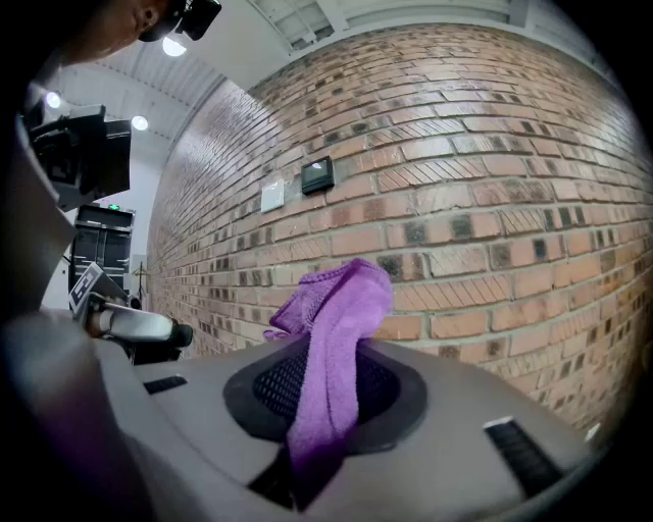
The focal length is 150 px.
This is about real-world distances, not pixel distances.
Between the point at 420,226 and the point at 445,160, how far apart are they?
16.3 cm

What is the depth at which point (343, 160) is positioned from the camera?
351 mm

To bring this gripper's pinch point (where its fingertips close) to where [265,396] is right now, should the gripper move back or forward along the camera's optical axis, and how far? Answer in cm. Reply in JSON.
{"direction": "back", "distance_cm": 5.3}

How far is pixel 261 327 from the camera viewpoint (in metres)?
0.441

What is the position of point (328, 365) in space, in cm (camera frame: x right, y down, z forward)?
(0.0, 6.2, 7.9)

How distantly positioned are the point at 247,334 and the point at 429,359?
0.572 metres

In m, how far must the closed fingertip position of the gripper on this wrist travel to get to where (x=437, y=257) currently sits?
0.262

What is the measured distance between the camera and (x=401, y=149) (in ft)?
0.944

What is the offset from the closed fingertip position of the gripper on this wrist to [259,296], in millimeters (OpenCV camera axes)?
(-203, 63, 342)

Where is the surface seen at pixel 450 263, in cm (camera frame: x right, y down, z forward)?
(22.6, 0.9, 23.9)

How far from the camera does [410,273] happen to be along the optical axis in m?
0.271

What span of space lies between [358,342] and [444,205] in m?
0.305

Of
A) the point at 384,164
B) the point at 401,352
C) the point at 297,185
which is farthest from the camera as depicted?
the point at 297,185

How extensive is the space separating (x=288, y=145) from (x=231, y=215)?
35.2 cm

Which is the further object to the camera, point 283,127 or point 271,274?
point 283,127

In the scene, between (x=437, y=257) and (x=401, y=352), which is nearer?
(x=401, y=352)

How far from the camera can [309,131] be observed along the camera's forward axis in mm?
410

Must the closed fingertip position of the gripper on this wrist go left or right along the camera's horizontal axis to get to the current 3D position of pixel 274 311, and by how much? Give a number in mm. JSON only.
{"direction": "left", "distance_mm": 143}

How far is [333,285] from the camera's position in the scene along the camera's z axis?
0.100m

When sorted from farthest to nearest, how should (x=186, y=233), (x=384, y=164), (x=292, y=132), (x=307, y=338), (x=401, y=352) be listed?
(x=186, y=233)
(x=292, y=132)
(x=384, y=164)
(x=307, y=338)
(x=401, y=352)

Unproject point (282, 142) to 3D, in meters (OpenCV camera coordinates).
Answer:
(-0.161, -0.417, 0.462)

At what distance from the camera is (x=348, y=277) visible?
0.340 feet

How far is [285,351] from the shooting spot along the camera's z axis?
7.5cm

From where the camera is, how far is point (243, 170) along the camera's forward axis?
55.2 centimetres

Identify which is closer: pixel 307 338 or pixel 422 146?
pixel 307 338

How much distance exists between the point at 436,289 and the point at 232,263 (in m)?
0.628

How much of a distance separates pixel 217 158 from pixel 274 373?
1121 millimetres
